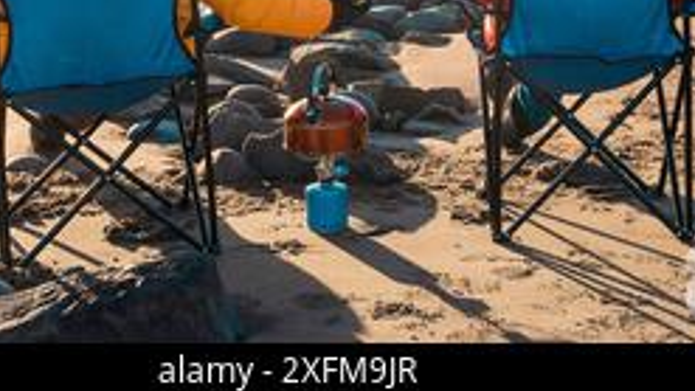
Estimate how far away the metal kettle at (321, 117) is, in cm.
556.2
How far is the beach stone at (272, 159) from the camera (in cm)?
626.2
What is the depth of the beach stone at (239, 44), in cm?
891.4
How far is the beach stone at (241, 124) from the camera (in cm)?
671.5
